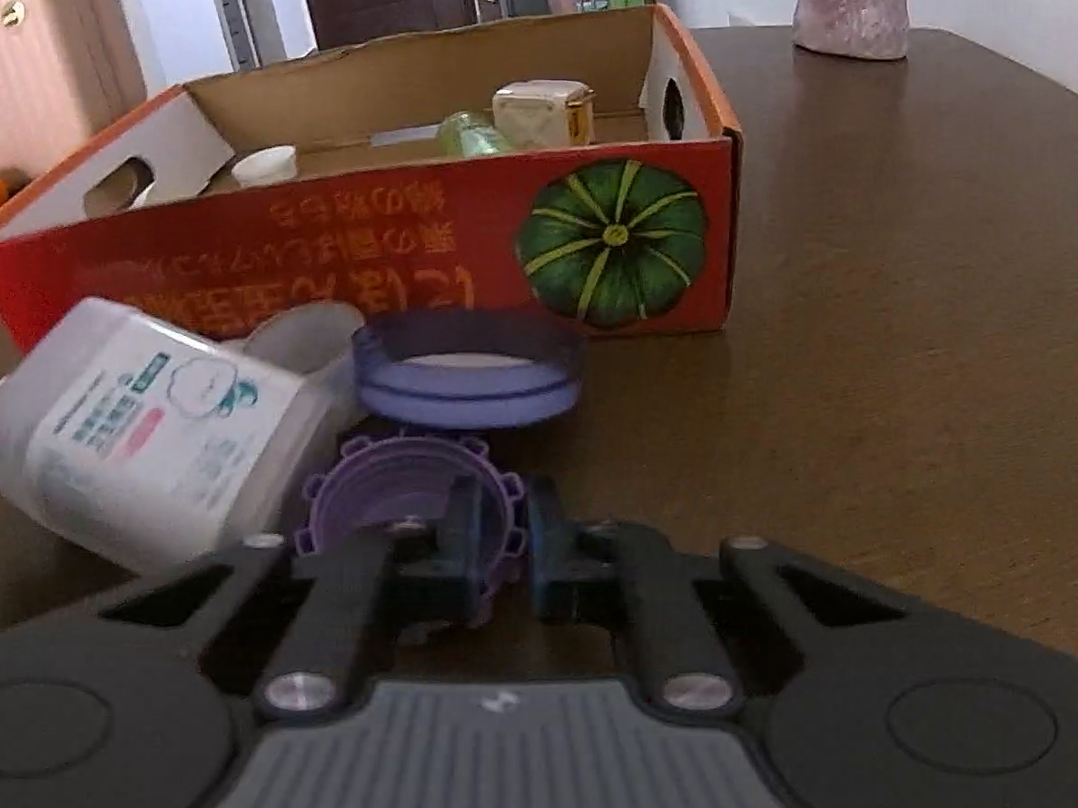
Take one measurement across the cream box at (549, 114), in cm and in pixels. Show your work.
Physical size ~ 5.2 cm
Edge pixels: (493, 116), (593, 114)
Size in pixels = sqrt((593 - 493)**2 + (116 - 114)**2) = 100 px
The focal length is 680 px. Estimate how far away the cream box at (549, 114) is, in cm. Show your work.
Distance = focal length * physical size / size in pixels = 680 * 5.2 / 100 = 35.4 cm
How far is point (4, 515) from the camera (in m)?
0.20
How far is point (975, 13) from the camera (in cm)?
52.9
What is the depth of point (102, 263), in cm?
23.1
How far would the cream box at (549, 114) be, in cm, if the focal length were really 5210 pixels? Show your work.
Distance = focal length * physical size / size in pixels = 5210 * 5.2 / 100 = 270.9 cm
